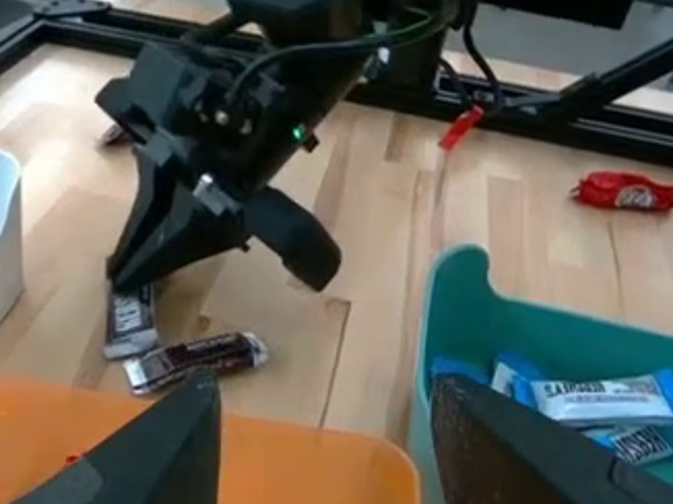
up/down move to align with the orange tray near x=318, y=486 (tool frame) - down 0.122 m
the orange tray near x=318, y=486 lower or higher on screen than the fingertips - lower
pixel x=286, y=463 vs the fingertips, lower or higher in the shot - lower
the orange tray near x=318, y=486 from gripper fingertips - 0.186 m
